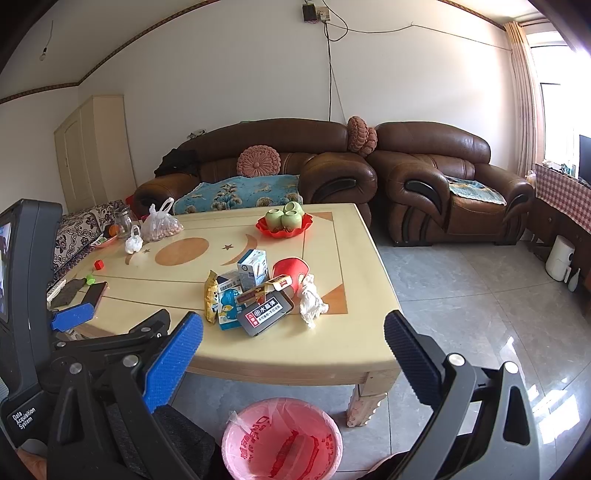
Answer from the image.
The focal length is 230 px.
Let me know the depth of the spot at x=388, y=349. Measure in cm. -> 34.1 cm from the camera.
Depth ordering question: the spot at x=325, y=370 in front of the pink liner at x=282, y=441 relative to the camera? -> yep
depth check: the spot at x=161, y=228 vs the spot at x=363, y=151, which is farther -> The more distant is the spot at x=363, y=151.
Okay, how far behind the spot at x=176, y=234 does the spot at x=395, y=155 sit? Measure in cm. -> 66.2 cm, approximately.
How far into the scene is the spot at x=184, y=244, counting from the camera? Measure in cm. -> Its depth is about 77.4 cm.
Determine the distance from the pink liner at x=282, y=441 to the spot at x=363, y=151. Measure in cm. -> About 202.3 cm apart.
